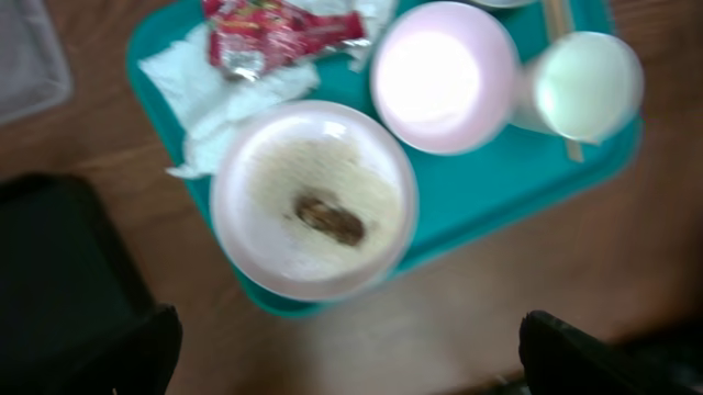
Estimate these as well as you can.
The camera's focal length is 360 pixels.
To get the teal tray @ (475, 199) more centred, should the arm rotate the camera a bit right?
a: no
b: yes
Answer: b
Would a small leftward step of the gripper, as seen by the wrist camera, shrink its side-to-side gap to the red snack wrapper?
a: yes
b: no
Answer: a
